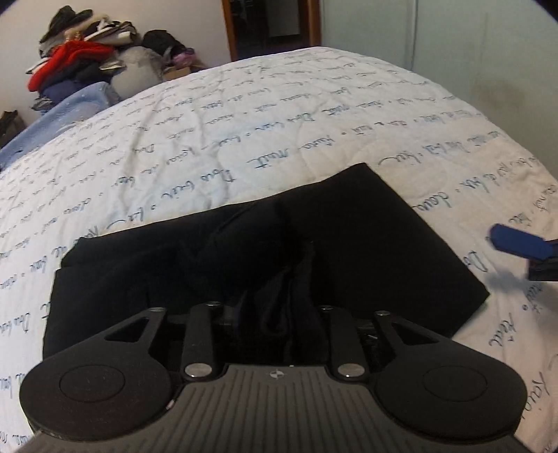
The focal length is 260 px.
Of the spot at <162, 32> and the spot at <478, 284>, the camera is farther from the spot at <162, 32>.
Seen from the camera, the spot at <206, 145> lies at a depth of thirty centimetres.
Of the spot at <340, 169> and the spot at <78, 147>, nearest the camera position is the spot at <340, 169>.
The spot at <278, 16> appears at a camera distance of two hundred seventy-five centimetres.
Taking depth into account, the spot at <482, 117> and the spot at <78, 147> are seventy-four centimetres apart.
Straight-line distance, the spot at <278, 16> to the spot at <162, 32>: two hundred eleven centimetres.
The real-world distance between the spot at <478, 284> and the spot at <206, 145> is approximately thirty-one centimetres.
